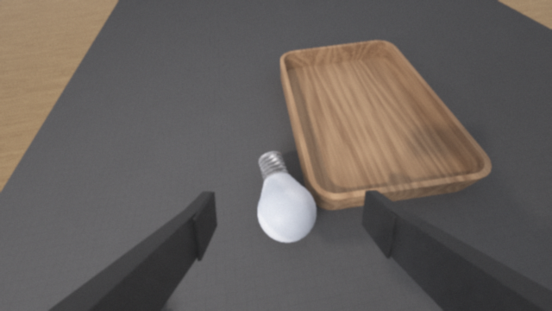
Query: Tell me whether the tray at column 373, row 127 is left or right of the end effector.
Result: right
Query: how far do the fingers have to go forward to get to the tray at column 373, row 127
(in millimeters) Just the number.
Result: 138
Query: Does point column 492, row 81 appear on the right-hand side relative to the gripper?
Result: yep
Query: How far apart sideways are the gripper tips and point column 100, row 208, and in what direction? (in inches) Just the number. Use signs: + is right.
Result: -7.7
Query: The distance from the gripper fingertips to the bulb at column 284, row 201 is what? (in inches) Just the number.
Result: 1.3
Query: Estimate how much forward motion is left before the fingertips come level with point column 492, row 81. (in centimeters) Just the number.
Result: 18.9
